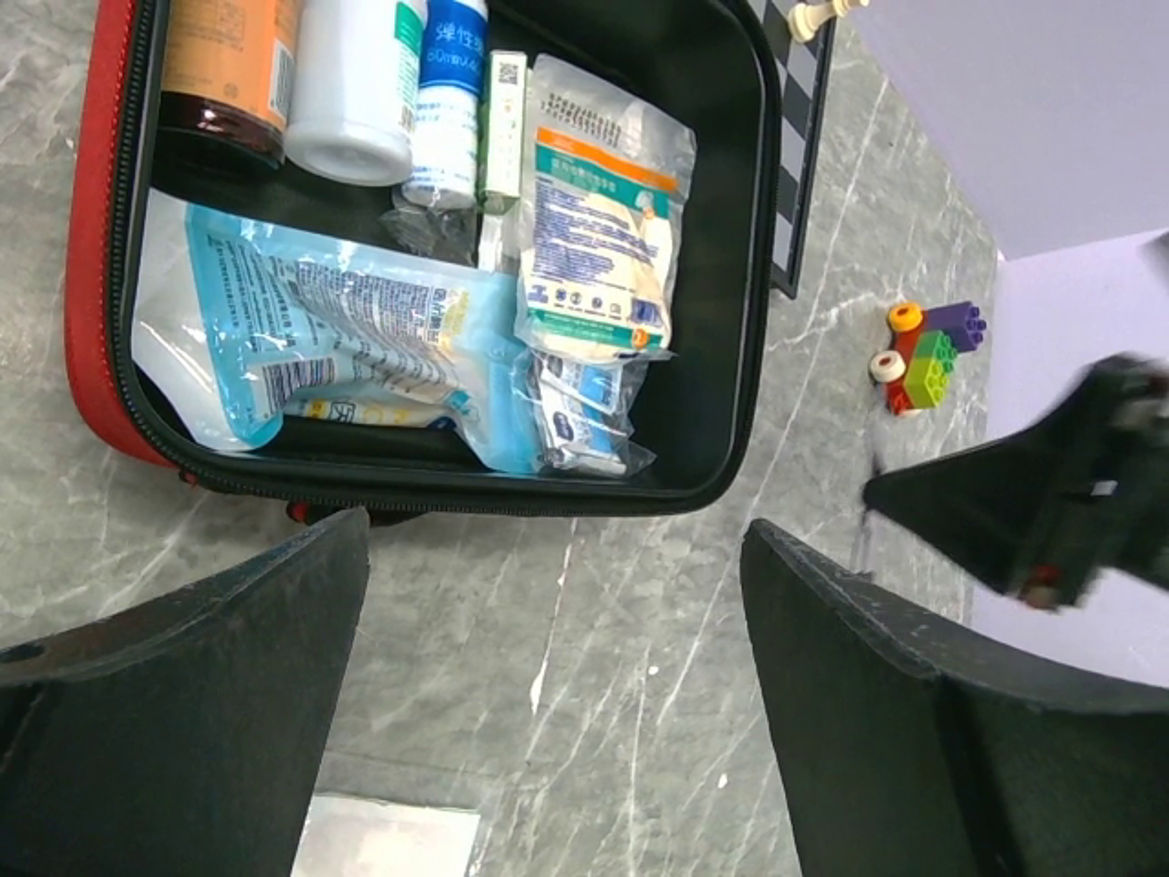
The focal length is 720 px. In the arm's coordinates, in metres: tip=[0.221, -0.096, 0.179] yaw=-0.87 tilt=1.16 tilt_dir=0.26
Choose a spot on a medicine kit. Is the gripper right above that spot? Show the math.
Medicine kit: at (278, 346)
Going straight down, the gripper lands at: (254, 515)
Offset right in the picture ≈ -0.011 m, after correcting for the viewing angle (in raw pixels, the point is right of the landing spot)
Offset up in the picture ≈ 0.057 m
Picture right, in the arm's axes = (cos(yaw), sin(yaw)) = (cos(-0.87), sin(-0.87)) = (0.645, -0.764)
Picture up, in the arm's axes = (-sin(yaw), cos(yaw)) = (0.764, 0.645)
Move = offset right × picture right + offset up × picture up = -0.011 × (0.645, -0.764) + 0.057 × (0.764, 0.645) = (0.036, 0.045) m
Target = tip + move = (0.221, -0.096) + (0.036, 0.045) = (0.257, -0.051) m
Length of the move = √(0.036² + 0.045²) = 0.058 m
Lined up (within 0.02 m)? 0.058 ≥ 0.02, so no
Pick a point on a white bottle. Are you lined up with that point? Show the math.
White bottle: at (355, 95)
Going straight down, the gripper lands at: (254, 515)
Offset right in the picture ≈ 0.002 m
Offset up in the picture ≈ 0.142 m
Picture right, in the arm's axes = (cos(yaw), sin(yaw)) = (cos(-0.87), sin(-0.87)) = (0.645, -0.764)
Picture up, in the arm's axes = (-sin(yaw), cos(yaw)) = (0.764, 0.645)
Move = offset right × picture right + offset up × picture up = 0.002 × (0.645, -0.764) + 0.142 × (0.764, 0.645) = (0.110, 0.090) m
Target = tip + move = (0.221, -0.096) + (0.110, 0.090) = (0.331, -0.006) m
Length of the move = √(0.110² + 0.090²) = 0.142 m
Lined up (within 0.02 m)? 0.142 ≥ 0.02, so no
